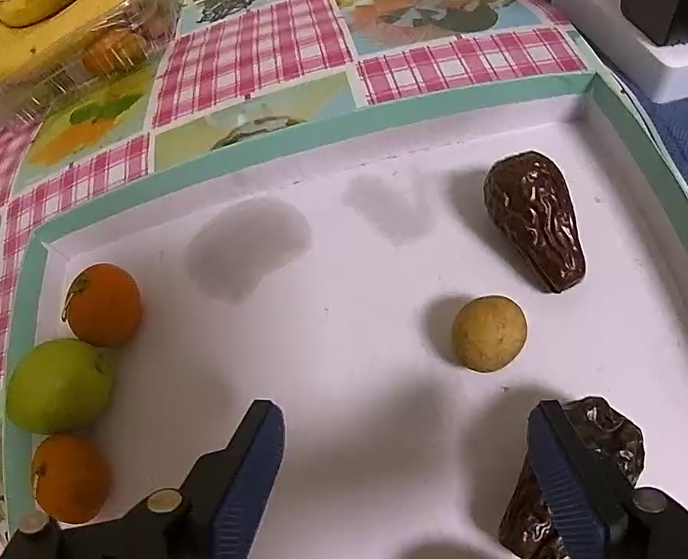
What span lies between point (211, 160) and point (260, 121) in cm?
5.0

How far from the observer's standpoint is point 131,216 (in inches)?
8.57

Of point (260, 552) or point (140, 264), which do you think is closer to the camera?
point (260, 552)

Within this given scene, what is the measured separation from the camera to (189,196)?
21.6cm

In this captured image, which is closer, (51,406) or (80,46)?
(51,406)

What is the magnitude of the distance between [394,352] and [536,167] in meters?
0.087

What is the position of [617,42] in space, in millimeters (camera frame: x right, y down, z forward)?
(156, -142, 217)

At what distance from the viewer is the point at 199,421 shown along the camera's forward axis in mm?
175

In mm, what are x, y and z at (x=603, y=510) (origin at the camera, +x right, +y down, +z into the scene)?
(44, 41, 66)

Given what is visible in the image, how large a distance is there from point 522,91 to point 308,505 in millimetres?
195

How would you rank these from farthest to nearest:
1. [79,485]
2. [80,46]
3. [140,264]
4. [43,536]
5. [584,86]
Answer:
[80,46] > [140,264] > [584,86] > [79,485] > [43,536]

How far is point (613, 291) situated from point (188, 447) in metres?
0.180

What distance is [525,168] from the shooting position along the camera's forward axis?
160 millimetres

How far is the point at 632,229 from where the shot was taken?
0.572ft

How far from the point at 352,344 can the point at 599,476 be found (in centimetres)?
11.4

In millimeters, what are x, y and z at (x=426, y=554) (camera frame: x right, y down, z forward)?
(25, 93, 138)

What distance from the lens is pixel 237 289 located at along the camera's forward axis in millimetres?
198

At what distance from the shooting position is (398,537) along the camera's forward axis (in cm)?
14.2

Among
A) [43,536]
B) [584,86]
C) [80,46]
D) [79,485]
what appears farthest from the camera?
[80,46]

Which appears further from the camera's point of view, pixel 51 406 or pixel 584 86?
pixel 584 86

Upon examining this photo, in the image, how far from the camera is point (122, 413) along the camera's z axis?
183 mm

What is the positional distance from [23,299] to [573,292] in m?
0.252

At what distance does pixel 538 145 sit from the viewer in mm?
202
